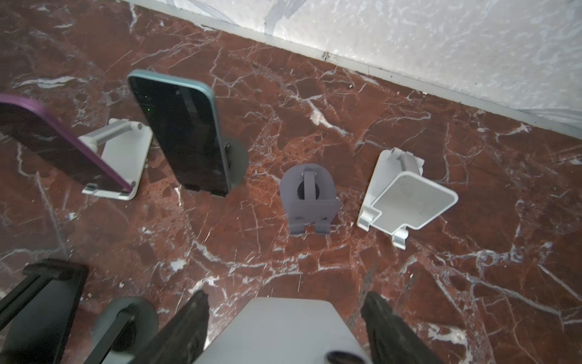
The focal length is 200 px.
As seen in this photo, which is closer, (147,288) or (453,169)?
(147,288)

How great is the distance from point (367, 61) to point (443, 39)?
0.110 metres

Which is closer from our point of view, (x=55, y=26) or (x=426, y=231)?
(x=426, y=231)

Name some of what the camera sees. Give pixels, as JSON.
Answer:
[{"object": "empty grey phone stand", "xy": [310, 198]}]

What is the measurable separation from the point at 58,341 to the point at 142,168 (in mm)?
226

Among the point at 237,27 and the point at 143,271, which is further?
the point at 237,27

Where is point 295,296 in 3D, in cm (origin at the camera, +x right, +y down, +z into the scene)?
(1.6, 14.4, 27.8)

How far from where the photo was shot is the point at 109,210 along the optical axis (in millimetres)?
302

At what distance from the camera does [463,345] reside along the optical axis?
0.267 m

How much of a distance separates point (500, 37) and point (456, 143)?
0.448 ft

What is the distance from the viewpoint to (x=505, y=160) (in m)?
0.321

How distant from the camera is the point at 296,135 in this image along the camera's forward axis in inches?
12.92

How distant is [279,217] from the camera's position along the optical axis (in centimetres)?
30.1

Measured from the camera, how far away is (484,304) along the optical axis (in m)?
0.278

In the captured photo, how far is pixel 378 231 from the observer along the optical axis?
0.976ft

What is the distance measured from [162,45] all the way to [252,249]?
0.367 m

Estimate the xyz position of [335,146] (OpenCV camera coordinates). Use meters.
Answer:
(0.082, -0.054, 0.325)

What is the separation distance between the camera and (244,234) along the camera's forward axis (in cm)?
29.5
